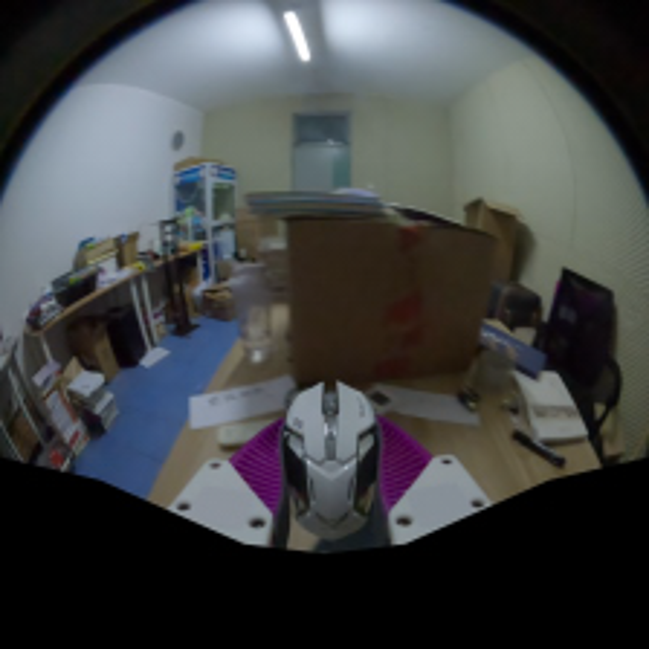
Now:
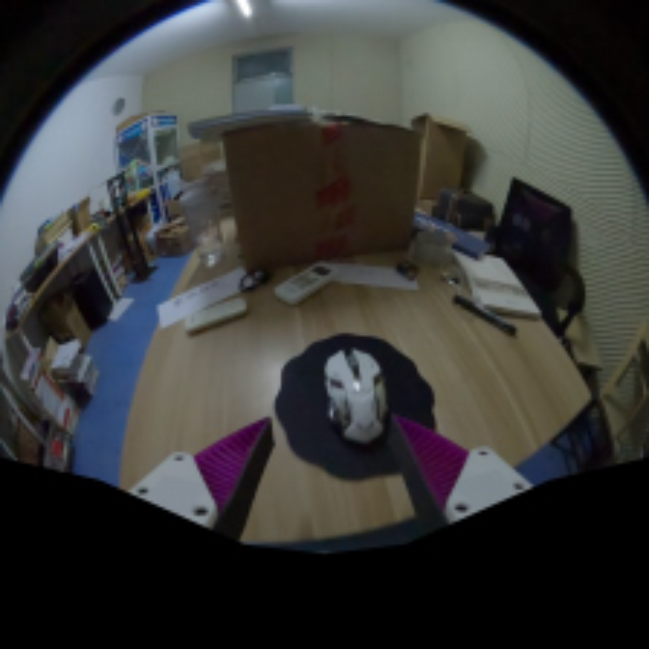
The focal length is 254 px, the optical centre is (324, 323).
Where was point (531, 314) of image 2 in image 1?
[580, 437]
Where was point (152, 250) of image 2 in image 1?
[196, 307]
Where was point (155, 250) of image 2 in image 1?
[199, 308]
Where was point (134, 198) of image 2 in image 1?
[185, 249]
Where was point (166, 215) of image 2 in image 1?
[216, 275]
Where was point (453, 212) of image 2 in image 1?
[503, 309]
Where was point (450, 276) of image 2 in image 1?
[510, 405]
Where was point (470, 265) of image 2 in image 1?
[529, 388]
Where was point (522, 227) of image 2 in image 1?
[568, 319]
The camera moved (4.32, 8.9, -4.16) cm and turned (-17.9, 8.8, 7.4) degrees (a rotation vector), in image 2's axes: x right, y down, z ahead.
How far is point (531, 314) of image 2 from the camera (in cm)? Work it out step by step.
In image 1: (580, 437)
Lens distortion: too large to triangulate
Depth ≈ 41.1 cm
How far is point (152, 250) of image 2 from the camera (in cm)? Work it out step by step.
In image 1: (196, 307)
Lens distortion: too large to triangulate
Depth ≈ 236.8 cm
